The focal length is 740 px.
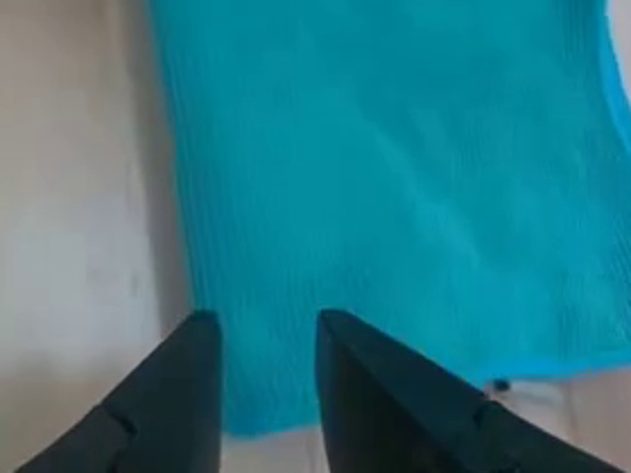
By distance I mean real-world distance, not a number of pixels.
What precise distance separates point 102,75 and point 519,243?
0.121 meters

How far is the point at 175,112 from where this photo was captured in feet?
0.542

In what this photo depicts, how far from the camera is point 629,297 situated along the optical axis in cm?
22.5

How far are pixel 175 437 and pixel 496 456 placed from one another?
0.028m

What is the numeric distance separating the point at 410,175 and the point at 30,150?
0.316ft

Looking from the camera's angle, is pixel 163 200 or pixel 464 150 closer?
pixel 163 200

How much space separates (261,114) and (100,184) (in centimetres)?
4.3

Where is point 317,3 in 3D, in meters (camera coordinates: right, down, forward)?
(0.000, -0.061, 0.193)

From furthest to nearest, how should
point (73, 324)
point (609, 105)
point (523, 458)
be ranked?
1. point (609, 105)
2. point (73, 324)
3. point (523, 458)

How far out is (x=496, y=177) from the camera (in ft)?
0.705

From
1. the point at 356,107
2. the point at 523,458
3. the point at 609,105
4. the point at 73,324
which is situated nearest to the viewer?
the point at 523,458

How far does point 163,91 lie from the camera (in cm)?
16.9

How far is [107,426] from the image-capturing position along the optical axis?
6.7 centimetres

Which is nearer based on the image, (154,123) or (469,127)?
(154,123)

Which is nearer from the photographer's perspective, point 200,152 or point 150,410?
point 150,410

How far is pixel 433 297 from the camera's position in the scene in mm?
189

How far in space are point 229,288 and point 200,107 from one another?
4.2cm

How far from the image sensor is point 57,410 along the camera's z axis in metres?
0.137

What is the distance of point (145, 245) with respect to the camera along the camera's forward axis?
0.517ft

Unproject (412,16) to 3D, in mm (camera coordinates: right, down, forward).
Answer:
(26, -61, 210)

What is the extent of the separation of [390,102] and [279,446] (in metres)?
0.093

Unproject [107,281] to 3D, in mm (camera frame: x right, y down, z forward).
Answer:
(-44, 10, 150)

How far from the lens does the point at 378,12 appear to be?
0.204 meters
